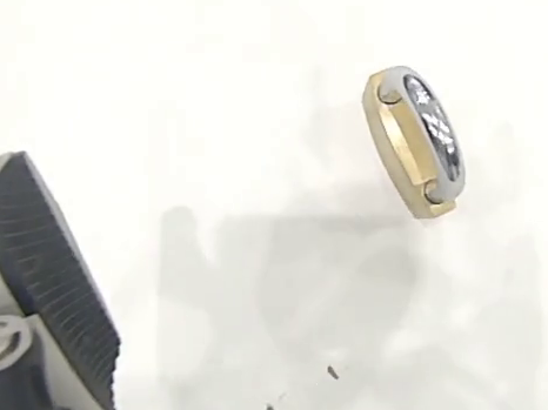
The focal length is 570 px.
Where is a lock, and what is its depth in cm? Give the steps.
Pixel: (418, 145)
Edge pixels: (384, 70), (446, 212)
Span in the image = √((446 − 384)² + (212 − 70)²) = 155 px
True span ≈ 4.5 cm
Depth = focal length × true span / span in the image = 570 × 4.5 / 155 = 16.5 cm
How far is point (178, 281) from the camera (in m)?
0.19
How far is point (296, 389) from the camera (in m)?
0.19
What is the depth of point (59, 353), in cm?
8.7
